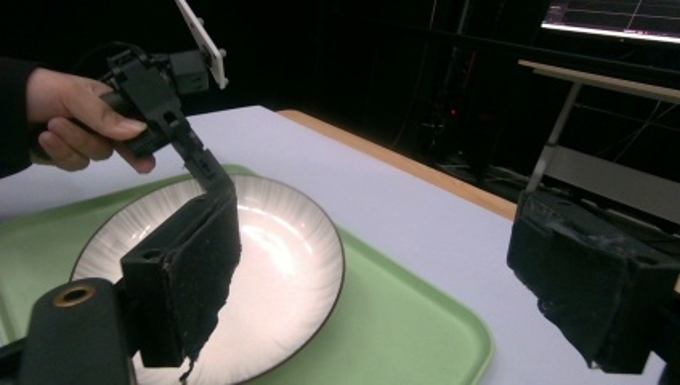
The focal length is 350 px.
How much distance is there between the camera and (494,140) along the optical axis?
200.3 cm

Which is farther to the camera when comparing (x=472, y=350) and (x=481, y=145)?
(x=481, y=145)

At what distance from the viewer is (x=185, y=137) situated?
0.283 meters

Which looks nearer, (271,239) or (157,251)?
(157,251)

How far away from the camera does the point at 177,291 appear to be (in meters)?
0.064

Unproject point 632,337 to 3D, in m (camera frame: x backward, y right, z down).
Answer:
(-0.064, 0.054, 0.027)

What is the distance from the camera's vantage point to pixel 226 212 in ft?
0.281

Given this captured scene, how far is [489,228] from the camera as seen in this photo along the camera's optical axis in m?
0.432

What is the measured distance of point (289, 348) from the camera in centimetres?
23.6

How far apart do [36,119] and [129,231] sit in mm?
108

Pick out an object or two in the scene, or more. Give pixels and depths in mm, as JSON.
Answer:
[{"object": "plate", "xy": [275, 265], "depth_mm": 315}]

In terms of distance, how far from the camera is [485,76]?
200.7 cm

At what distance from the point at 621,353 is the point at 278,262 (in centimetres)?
27.6

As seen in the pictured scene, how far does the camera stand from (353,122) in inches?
70.56

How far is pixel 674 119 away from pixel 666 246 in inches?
23.41

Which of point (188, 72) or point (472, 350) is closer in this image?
point (472, 350)

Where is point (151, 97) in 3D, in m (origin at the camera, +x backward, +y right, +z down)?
(-0.271, -0.147, -0.074)

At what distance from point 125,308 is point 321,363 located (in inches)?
8.43
